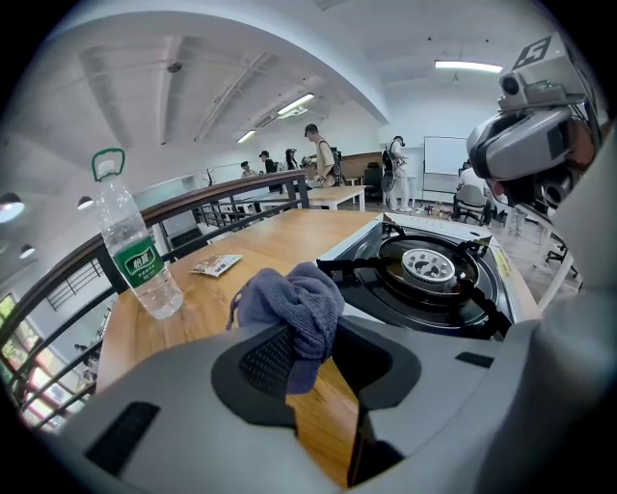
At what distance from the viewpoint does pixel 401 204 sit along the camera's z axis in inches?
109.74

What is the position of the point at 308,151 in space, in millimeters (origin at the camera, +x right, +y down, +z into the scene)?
(-28, -3197, 4450)

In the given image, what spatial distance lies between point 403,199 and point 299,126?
4.168 meters

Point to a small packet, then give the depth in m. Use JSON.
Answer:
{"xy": [216, 264], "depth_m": 0.348}

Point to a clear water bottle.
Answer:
[135,256]

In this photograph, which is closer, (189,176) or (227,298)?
(227,298)

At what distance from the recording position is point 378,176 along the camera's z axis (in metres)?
3.516

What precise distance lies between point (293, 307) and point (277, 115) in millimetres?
4773

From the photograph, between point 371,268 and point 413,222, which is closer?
point 371,268

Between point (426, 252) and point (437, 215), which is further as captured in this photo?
point (437, 215)

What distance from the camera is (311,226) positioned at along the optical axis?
568mm

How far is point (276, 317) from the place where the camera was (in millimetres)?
96

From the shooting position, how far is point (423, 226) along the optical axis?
0.237m

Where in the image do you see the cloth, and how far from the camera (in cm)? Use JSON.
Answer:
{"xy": [294, 301], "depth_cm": 10.0}

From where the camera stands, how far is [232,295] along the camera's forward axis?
0.271 metres

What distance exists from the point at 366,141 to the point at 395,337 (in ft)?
15.525

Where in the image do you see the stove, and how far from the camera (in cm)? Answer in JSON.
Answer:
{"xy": [434, 274], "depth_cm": 13.5}

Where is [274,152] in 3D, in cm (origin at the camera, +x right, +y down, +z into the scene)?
(-136.2, -367.5, 510.3)

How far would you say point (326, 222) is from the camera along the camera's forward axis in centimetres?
58.1

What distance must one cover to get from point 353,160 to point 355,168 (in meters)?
0.243

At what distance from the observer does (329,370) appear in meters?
0.137
